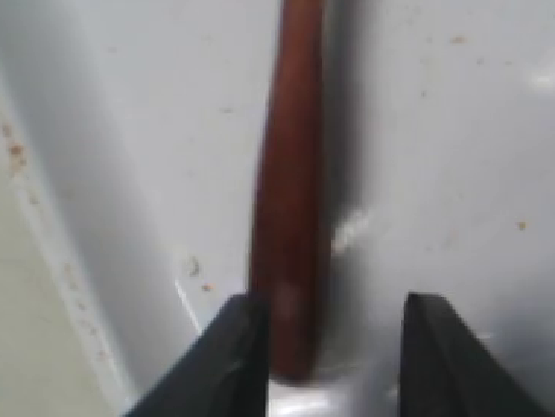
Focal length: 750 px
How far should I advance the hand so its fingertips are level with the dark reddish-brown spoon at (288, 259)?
around 2.5 centimetres

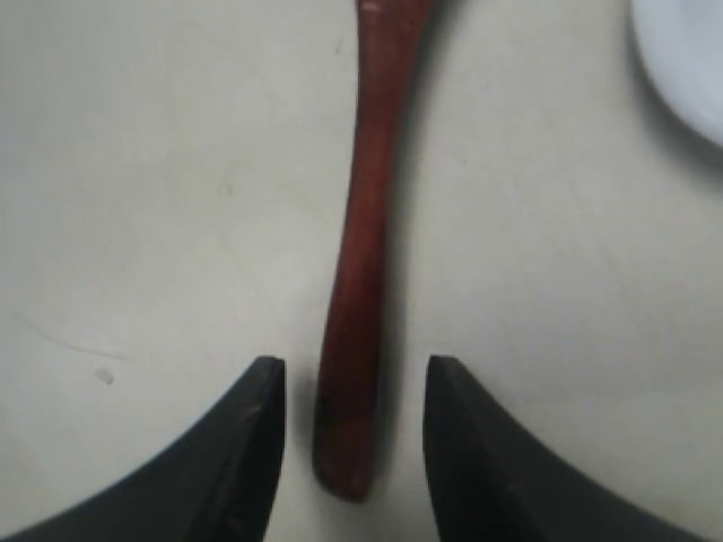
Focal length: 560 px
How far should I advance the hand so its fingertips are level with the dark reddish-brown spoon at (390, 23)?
around 0.5 centimetres

